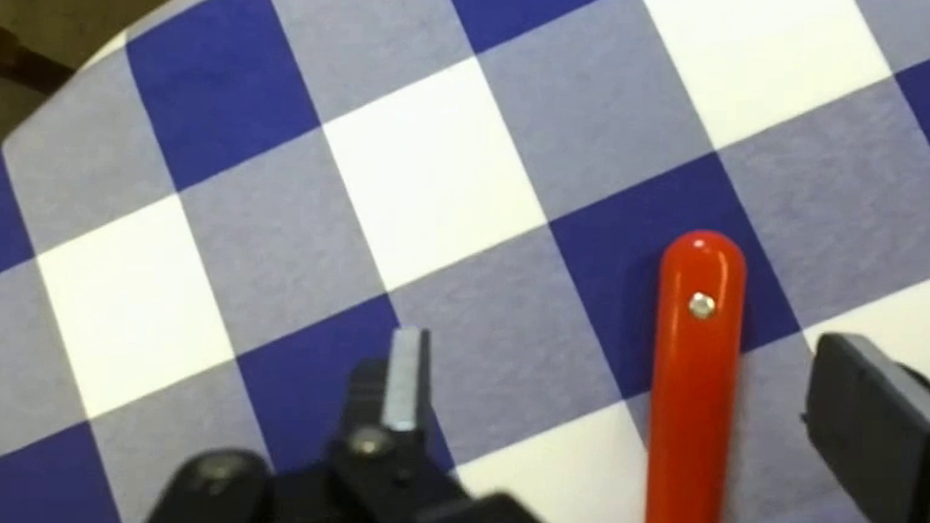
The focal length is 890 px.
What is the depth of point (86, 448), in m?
0.220
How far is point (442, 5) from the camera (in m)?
0.215
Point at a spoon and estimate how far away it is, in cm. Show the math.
Location: (696, 408)
Edges: (651, 397), (735, 404)
Size in pixels = sqrt((735 - 651)**2 + (404 - 397)**2) = 84 px
Actual size ~ 1.7 cm
Distance from the camera = focal length * actual size / size in pixels = 890 * 1.7 / 84 = 18.0 cm
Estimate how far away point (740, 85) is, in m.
0.200
